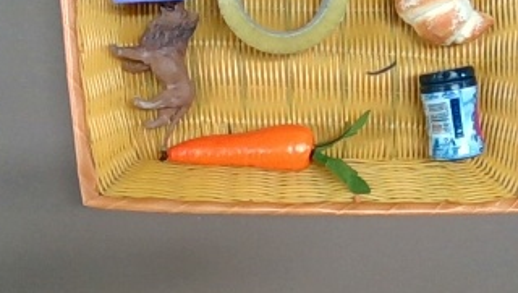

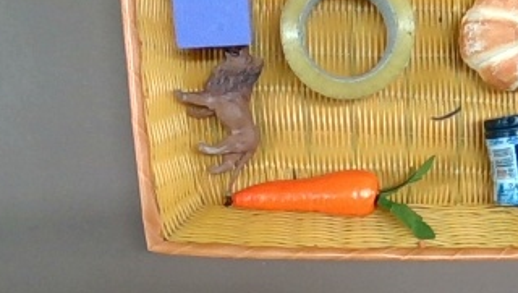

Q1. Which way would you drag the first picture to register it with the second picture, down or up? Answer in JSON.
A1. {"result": "down"}

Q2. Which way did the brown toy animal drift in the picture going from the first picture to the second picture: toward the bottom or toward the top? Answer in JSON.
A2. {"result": "toward the bottom"}

